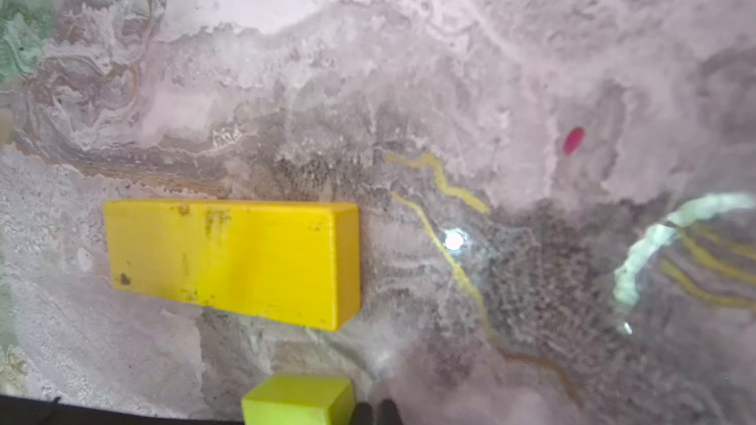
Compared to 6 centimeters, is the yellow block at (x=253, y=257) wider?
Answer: No.
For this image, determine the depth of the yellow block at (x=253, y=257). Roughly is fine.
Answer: It's 4 inches away.
